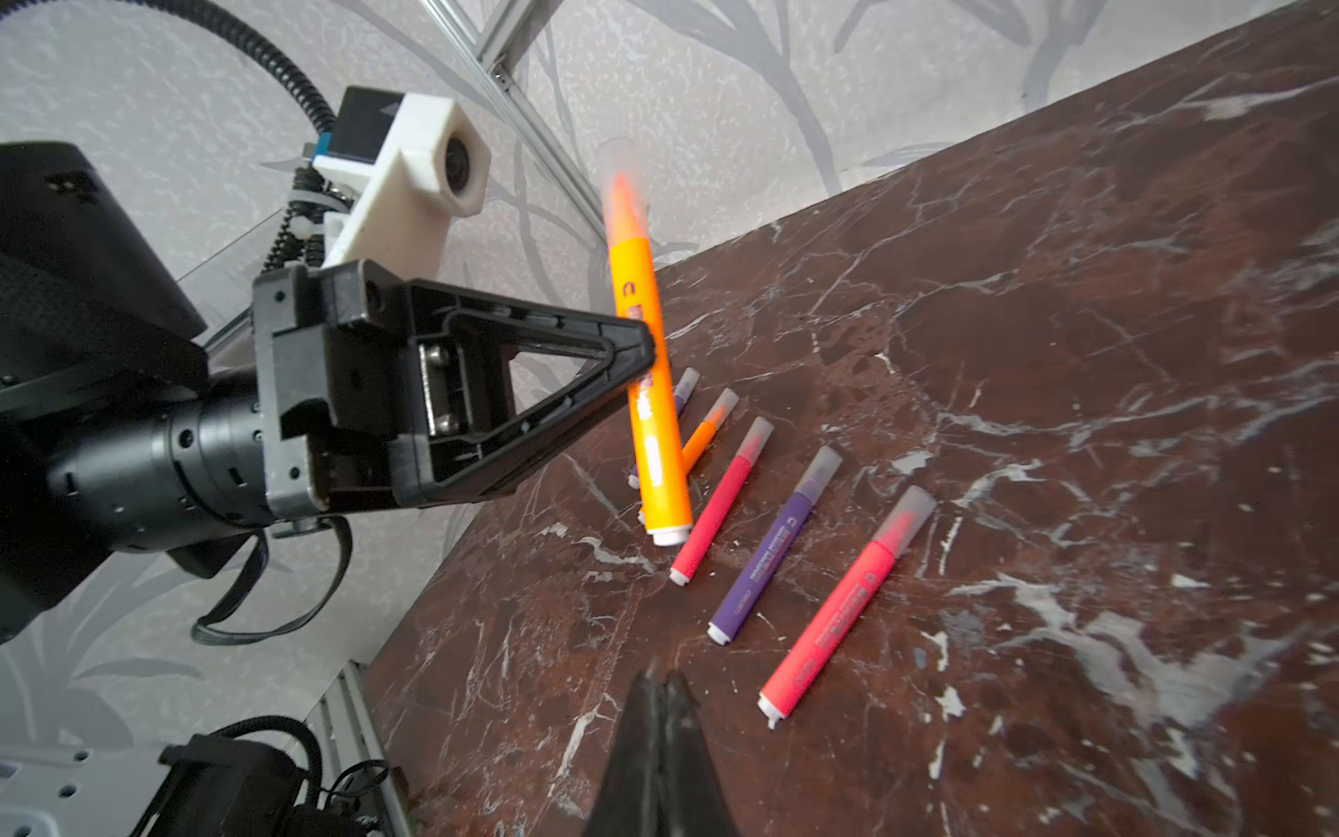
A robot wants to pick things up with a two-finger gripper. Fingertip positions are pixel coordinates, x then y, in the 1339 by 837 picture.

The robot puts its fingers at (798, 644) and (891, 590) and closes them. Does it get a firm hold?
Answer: No

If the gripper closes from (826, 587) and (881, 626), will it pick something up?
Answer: Yes

